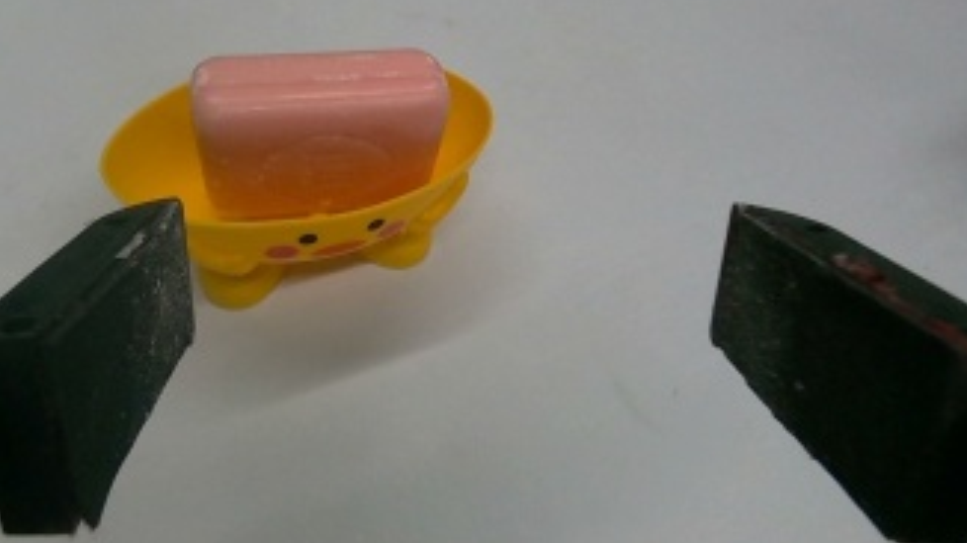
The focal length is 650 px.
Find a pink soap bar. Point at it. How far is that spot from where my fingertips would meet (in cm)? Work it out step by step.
Where the fingertips would meet: pixel (443, 239), depth ≈ 11.4 cm
Pink soap bar: pixel (321, 123), depth ≈ 19.0 cm
Ahead = object depth - fingertip depth = 19.0 - 11.4 = 7.6 cm
Right of the fingertips ≈ -2.9 cm
Down from the fingertips ≈ -2.9 cm
Straight-line distance = sqrt(ahead^2 + right^2 + down^2) = sqrt(7.6^2 + (-2.9)^2 + (-2.9)^2) = 8.6 cm
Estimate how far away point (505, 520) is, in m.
0.191
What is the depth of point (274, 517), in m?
0.186
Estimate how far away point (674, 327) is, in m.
0.239
